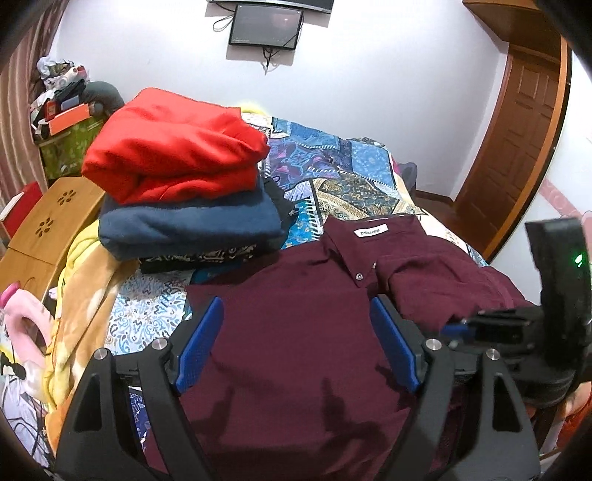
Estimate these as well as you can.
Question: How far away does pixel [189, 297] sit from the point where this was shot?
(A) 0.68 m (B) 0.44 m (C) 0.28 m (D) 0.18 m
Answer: (C)

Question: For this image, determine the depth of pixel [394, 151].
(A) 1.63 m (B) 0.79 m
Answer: (A)

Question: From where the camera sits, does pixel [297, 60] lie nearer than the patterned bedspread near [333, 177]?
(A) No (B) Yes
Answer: (A)

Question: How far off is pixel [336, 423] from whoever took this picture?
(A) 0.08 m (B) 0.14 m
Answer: (B)

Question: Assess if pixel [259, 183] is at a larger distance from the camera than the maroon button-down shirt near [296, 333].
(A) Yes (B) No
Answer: (A)

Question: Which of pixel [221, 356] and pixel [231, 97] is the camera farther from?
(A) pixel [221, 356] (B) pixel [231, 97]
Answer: (B)

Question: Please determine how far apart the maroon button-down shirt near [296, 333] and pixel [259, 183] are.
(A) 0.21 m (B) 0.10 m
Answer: (A)

